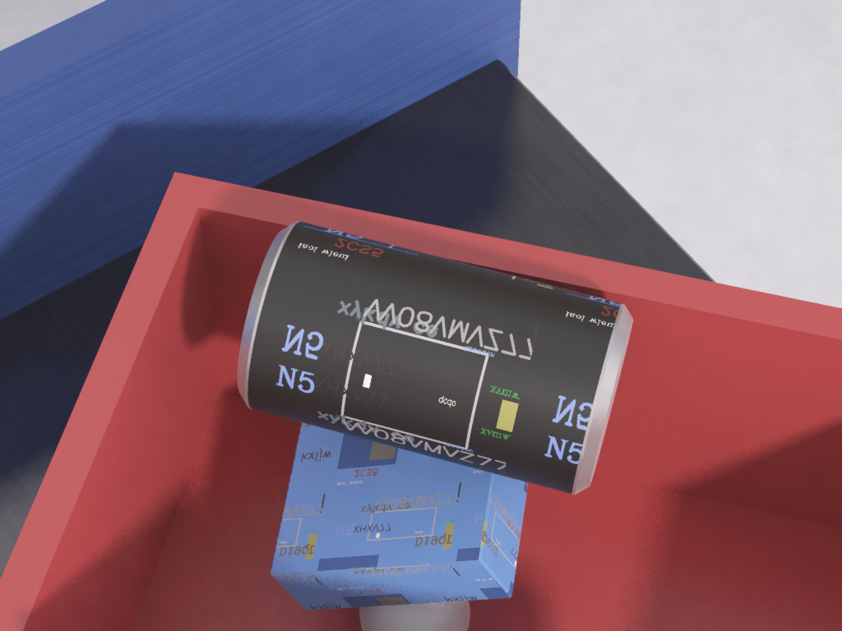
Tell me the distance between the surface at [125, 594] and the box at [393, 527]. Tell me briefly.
Estimated: 4.2 inches.
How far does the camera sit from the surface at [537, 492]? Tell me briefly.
It's 34.3 inches away.
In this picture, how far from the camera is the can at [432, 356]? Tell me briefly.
The camera is 28.9 inches from the can at [432, 356].
